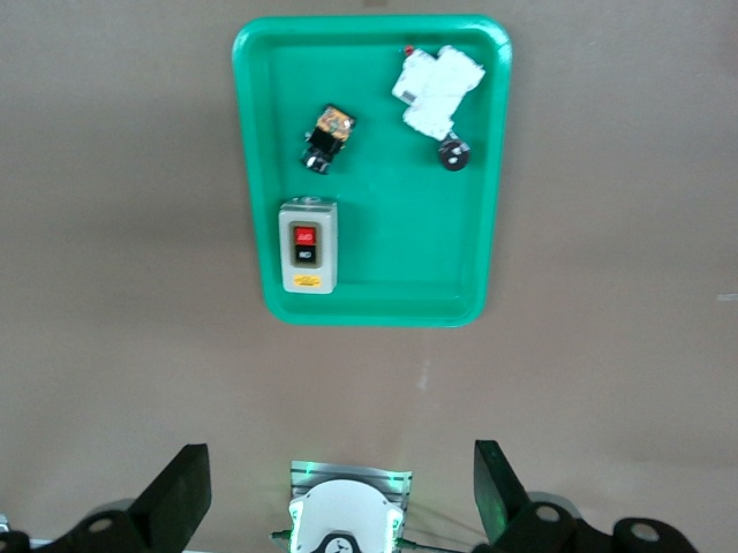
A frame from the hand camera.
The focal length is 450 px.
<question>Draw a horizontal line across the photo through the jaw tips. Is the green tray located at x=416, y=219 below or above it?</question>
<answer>Above.</answer>
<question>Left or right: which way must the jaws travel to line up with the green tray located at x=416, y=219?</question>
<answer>Right.</answer>
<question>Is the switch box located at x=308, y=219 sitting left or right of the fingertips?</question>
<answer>Left.</answer>
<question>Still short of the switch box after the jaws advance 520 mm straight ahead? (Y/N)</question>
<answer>N.</answer>
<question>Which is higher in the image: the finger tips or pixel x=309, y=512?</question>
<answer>The finger tips.</answer>
